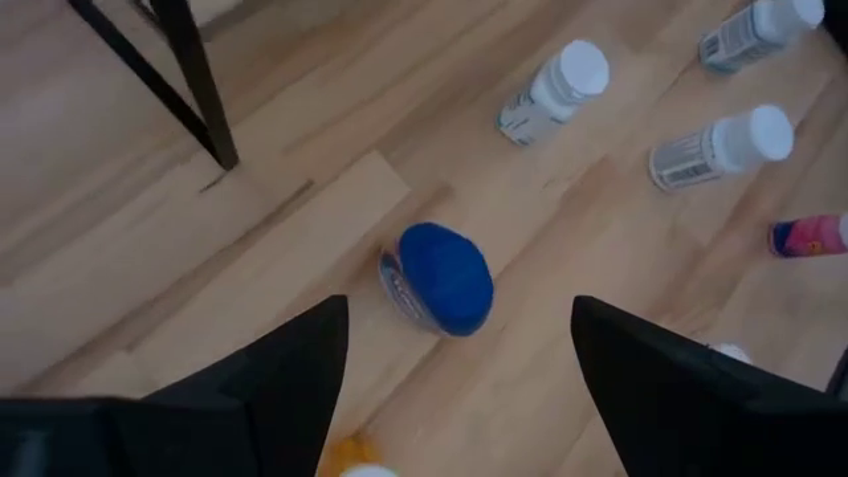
- The white-capped white bottle near x=573, y=78: how far in front of the fingers, along the direction the hand points? Report lengths in mm. Tell me briefly.
- Something like 200 mm.
- Tell me whether the jaws would still fall short of the white cap near x=758, y=133 once pushed 100 mm along their axis. True or false?
- true
- Is the white cap near x=758, y=133 higher or lower than the gripper's aim point in the wrist camera, and by what distance? Report lengths in mm. Tell me briefly.
- 25 mm up relative to the gripper axis.
